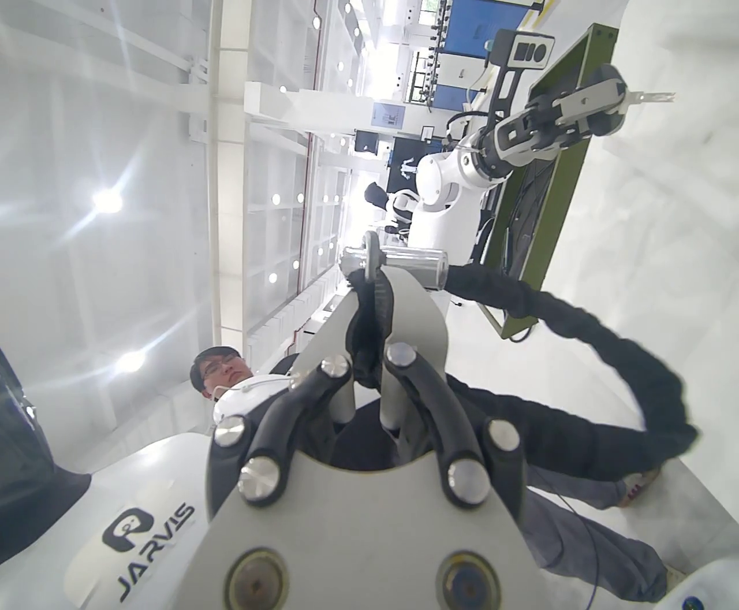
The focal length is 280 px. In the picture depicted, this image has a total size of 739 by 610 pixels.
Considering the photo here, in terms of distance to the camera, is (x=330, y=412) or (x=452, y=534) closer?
(x=452, y=534)

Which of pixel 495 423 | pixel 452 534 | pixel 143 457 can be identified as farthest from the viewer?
pixel 143 457

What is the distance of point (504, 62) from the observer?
0.948ft

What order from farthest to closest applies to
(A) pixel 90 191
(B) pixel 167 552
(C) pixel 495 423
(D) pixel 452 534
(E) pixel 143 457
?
(A) pixel 90 191
(E) pixel 143 457
(B) pixel 167 552
(C) pixel 495 423
(D) pixel 452 534

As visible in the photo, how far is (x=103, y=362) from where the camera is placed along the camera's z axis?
142.42 inches

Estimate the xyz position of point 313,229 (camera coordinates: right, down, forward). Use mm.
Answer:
(-1421, -1696, 7148)

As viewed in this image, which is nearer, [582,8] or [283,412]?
[283,412]

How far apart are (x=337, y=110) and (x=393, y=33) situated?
83.40 inches

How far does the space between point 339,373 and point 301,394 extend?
0.01m

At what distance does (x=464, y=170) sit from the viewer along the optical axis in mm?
381

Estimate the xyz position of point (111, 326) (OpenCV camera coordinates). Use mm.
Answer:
(-3768, 457, 3856)

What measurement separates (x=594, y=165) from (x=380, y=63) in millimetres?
7357

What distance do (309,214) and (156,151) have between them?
353.2cm

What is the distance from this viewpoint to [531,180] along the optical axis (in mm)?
844

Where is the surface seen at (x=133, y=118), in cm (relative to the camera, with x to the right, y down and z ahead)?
(-315.2, -236.7, 342.8)

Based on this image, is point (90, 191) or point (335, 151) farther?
point (335, 151)

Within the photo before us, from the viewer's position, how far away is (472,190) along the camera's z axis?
407mm

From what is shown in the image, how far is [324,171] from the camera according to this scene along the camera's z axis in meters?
6.99

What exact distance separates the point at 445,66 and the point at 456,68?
0.608 feet

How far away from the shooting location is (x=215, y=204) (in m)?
5.06

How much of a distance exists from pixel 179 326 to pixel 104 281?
152.0cm

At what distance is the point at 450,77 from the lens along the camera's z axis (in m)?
4.44

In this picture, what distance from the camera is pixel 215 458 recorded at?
0.213ft
